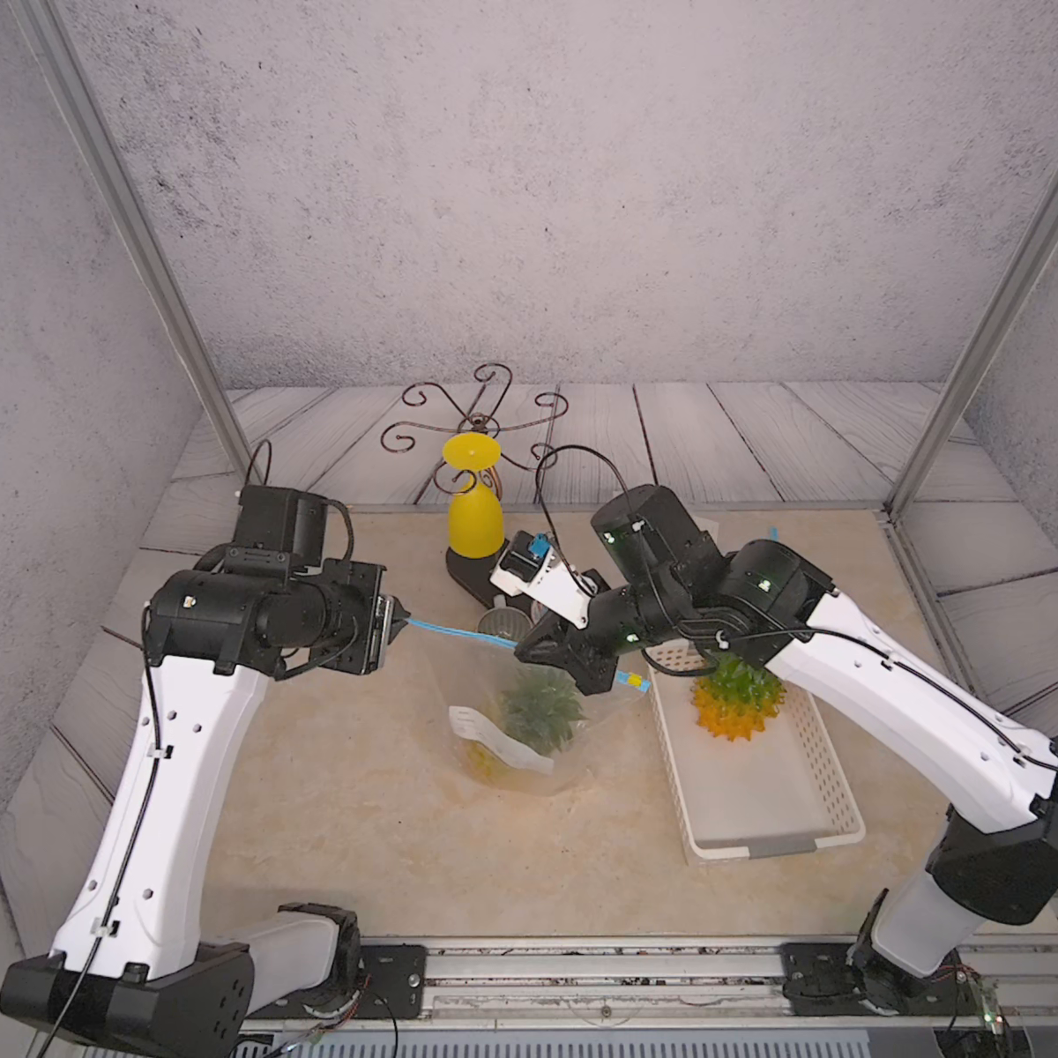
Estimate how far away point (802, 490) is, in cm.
125.3
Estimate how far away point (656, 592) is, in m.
0.50
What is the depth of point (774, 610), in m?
0.46
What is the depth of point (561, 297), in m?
0.97
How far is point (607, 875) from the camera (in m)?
0.83
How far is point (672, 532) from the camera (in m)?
0.49
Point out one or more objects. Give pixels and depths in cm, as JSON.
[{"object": "aluminium mounting rail", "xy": [513, 983], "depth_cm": 75.9}]
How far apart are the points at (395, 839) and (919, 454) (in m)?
1.05
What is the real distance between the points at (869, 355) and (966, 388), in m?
0.16
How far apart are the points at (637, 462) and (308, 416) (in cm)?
57.6
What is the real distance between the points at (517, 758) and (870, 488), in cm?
88.5
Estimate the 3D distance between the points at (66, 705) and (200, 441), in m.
0.47
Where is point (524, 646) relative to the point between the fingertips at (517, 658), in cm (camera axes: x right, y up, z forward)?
0.8, 1.4, -2.1
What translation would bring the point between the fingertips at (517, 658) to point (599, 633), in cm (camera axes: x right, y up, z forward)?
7.4, 3.3, -8.1
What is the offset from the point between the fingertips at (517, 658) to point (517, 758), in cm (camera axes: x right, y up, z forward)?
-0.4, -13.0, 10.6
